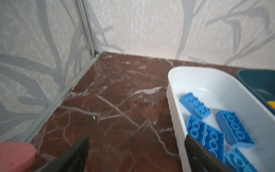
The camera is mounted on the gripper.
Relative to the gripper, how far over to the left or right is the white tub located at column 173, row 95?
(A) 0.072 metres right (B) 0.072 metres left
A

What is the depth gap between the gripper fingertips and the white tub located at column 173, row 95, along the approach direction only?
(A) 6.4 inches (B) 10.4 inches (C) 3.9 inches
C

